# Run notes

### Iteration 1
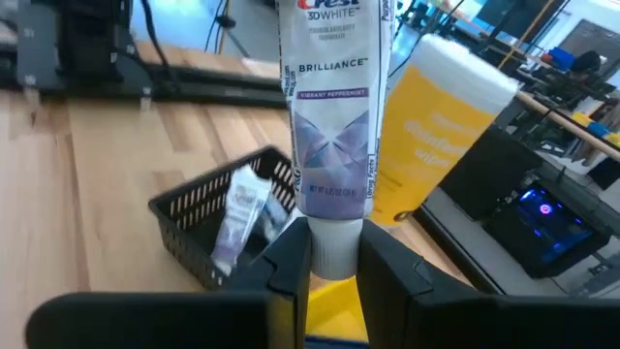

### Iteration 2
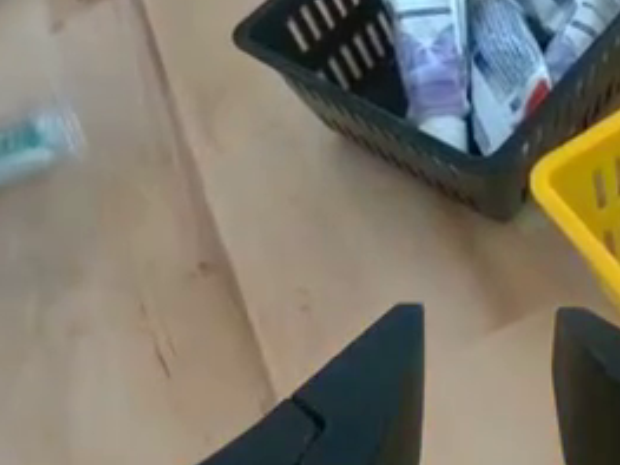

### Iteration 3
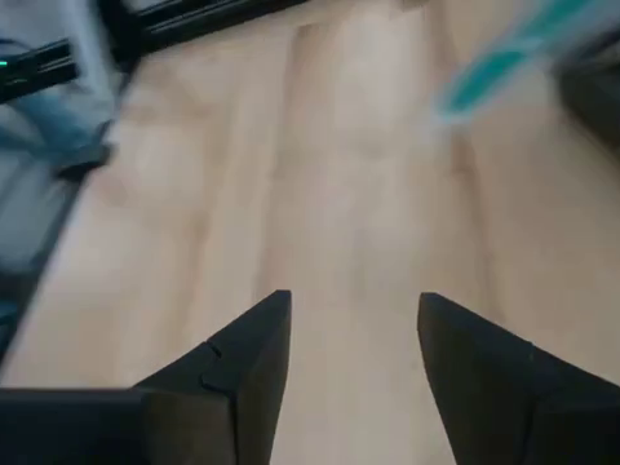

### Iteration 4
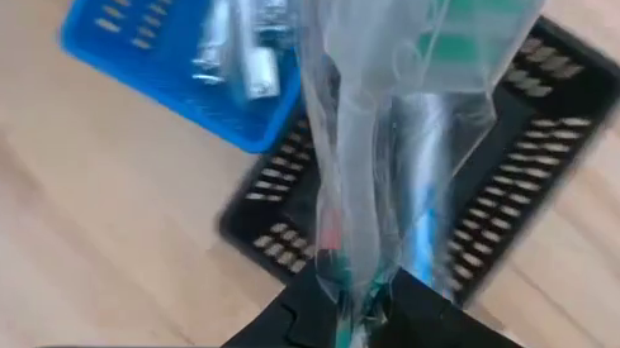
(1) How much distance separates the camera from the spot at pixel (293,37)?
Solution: 22.3 centimetres.
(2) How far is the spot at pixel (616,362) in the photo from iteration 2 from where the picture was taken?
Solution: 8.1 centimetres.
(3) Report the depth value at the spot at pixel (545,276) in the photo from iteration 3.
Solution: 20.2 centimetres.
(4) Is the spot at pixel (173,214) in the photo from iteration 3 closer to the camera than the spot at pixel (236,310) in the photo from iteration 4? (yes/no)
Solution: No.
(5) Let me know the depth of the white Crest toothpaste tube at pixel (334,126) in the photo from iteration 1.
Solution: 8.8 centimetres.
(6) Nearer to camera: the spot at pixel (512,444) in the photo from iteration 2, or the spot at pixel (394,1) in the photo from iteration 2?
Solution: The spot at pixel (512,444) in the photo from iteration 2.
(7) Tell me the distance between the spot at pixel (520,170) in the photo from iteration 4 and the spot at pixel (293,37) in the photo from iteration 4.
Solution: 13.3 centimetres.
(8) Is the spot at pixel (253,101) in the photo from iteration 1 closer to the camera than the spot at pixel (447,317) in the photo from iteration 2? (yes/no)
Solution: No.
